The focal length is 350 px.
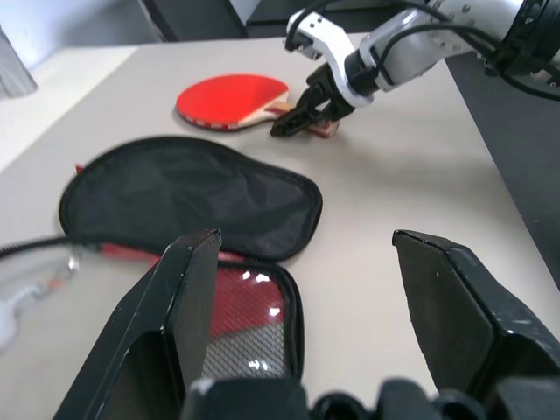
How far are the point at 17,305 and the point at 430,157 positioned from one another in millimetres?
414

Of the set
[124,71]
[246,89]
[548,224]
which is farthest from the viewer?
[124,71]

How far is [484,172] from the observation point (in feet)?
1.126

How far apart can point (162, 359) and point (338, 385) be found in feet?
0.615

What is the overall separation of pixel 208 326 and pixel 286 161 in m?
0.319

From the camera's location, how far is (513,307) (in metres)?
0.063

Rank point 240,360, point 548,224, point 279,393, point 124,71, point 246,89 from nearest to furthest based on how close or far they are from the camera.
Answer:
point 279,393, point 240,360, point 548,224, point 246,89, point 124,71

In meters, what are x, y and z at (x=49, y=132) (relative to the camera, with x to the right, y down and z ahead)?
(-0.343, -0.121, 0.503)

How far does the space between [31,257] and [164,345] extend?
0.342 m

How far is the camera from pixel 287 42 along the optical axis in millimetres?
357

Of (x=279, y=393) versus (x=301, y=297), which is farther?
(x=301, y=297)

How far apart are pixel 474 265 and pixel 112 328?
2.85 inches

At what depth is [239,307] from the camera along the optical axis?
0.844 feet

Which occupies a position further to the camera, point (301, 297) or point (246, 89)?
point (246, 89)

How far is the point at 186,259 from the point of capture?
0.242 feet

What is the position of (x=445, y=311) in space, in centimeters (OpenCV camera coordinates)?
(3.6, 2.1, 7.3)

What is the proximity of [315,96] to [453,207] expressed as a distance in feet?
0.597

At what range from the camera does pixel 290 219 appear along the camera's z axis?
1.013ft

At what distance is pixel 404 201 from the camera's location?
32.5 cm

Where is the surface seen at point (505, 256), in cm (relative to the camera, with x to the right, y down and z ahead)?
(18.1, 3.5, 27.4)

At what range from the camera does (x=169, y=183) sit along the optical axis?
1.180 ft

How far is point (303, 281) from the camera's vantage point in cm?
27.5
